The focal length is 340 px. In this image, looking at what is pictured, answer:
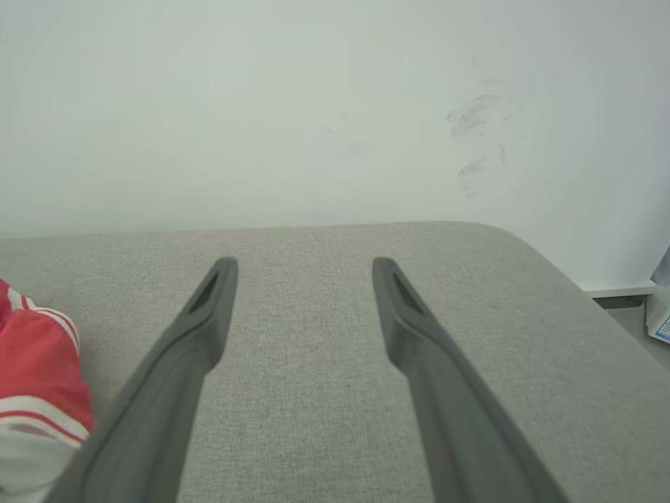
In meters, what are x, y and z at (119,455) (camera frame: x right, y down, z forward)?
(-0.035, 0.034, 0.052)

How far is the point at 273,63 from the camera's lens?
498 mm

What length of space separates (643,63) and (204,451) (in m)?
0.814

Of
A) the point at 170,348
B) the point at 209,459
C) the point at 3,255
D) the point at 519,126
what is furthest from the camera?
the point at 519,126

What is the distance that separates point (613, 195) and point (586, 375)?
0.578 metres

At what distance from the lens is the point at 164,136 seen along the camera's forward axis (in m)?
0.526

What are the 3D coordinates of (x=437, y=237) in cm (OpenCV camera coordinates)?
(13.2, -1.9, 45.8)

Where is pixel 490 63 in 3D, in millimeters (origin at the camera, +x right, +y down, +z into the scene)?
(240, -291, 540)

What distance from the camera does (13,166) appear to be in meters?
0.513

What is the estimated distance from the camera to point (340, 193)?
2.031ft

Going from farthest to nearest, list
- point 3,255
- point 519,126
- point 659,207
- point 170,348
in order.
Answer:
point 659,207 → point 519,126 → point 3,255 → point 170,348

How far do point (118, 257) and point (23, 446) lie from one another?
0.873ft

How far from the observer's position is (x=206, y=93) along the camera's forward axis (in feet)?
1.654

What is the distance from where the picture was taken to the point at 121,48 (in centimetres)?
45.6

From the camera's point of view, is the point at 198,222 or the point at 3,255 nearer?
the point at 3,255

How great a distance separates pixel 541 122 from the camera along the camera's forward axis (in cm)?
60.0

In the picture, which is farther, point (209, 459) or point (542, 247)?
point (542, 247)

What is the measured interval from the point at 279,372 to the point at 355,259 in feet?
0.576

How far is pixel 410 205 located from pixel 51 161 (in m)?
0.631

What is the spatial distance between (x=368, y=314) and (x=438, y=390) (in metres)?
0.248

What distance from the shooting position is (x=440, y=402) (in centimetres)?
6.8

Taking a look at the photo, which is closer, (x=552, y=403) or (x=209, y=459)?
(x=209, y=459)

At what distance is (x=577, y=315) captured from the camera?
0.342m
